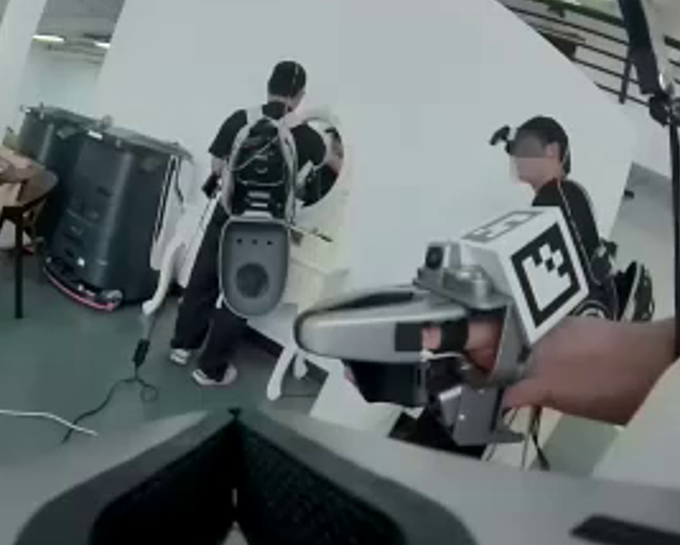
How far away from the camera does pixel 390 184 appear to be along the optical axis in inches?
88.58

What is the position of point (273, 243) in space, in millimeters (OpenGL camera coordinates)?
(-332, 147, -1943)

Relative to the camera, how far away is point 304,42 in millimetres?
2284

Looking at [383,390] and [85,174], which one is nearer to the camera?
[383,390]

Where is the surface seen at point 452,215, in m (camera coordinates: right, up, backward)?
(0.638, 0.313, -2.210)

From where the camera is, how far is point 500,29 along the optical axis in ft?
6.706

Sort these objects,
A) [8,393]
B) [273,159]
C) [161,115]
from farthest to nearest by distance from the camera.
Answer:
1. [161,115]
2. [273,159]
3. [8,393]

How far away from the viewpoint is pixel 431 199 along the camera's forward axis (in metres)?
2.220

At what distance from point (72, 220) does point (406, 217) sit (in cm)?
199.1

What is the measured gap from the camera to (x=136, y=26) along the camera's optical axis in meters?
2.574

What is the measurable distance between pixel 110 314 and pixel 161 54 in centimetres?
208.8

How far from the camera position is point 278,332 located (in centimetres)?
254.8

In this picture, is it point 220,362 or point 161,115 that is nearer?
point 220,362

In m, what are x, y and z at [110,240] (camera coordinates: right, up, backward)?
(-1.281, 0.161, -1.908)

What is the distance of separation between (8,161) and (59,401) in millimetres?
1688

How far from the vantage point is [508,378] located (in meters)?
0.245

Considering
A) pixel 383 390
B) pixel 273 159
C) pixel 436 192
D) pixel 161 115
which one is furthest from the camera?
pixel 161 115

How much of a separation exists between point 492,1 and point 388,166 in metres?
1.222

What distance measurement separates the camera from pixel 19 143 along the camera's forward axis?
202.2 centimetres

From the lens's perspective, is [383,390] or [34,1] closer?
[383,390]

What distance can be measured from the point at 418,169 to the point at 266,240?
98.1 cm

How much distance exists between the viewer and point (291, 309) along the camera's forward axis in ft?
8.237

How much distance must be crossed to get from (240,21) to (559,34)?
3.235 metres
